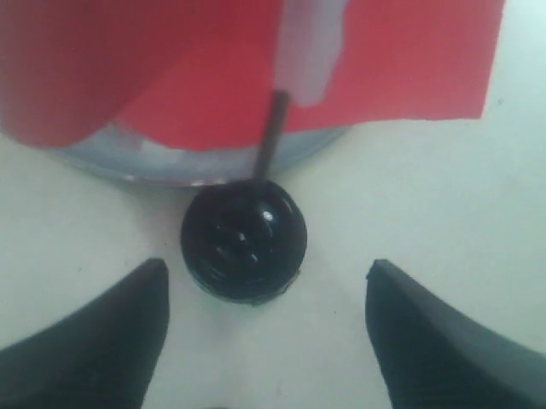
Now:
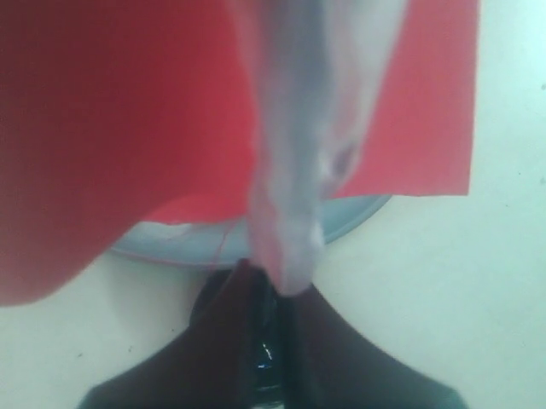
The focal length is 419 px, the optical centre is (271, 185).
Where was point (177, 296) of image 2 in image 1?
[163, 216]
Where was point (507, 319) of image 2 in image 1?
[466, 222]
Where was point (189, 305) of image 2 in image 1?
[176, 223]
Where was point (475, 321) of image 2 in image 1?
[438, 224]
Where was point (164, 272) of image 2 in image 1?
[150, 196]
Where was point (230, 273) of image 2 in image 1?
[212, 191]
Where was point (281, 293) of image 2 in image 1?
on the gripper
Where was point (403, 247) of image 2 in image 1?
[371, 165]
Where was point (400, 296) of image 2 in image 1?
[370, 207]
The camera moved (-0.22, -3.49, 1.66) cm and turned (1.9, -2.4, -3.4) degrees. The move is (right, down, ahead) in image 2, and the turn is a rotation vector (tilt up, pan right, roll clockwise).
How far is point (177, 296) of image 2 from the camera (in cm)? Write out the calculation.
Same point in image 1: (163, 216)
Lens distortion: small
Without the rotation = (163, 216) rotated by (-1.9, 2.4, 3.4) degrees = (179, 224)
Disparity in y = 224 − 296 = -72 px
Pixels from centre = 224 − 185 = 39 px
Depth = (focal length × move down − pixels from centre × move ahead) ÷ disparity = (419 × (-3.49) − 39 × 1.66) ÷ (-72) = (-1462.31 − 64.74) ÷ (-72) = -1527.05 ÷ (-72) = 21.2 cm
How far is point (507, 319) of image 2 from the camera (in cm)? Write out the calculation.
Same point in image 1: (466, 222)
Lens distortion: small
Without the rotation = (466, 222) rotated by (-1.9, 2.4, 3.4) degrees = (486, 249)
Disparity in y = 249 − 319 = -70 px
Pixels from centre = 249 − 185 = 64 px
Depth = (focal length × move down − pixels from centre × move ahead) ÷ disparity = (419 × (-3.49) − 64 × 1.66) ÷ (-70) = (-1462.31 − 106.24) ÷ (-70) = -1568.55 ÷ (-70) = 22.4 cm
